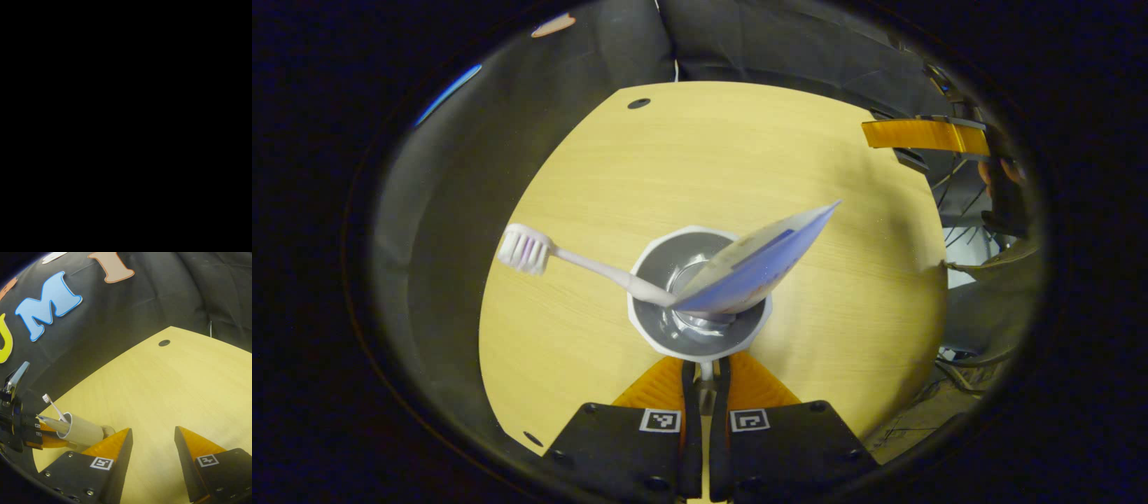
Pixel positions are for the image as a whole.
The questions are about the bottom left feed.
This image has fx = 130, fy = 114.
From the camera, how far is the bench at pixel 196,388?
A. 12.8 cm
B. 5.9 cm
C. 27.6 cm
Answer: C. 27.6 cm
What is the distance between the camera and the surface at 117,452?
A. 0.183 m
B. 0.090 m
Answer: B. 0.090 m
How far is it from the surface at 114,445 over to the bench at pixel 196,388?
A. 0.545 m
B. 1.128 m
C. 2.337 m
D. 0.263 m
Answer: D. 0.263 m
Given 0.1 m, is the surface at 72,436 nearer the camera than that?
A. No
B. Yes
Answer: A. No
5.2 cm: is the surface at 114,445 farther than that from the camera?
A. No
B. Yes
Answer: B. Yes
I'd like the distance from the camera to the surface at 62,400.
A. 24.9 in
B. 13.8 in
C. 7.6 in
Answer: A. 24.9 in
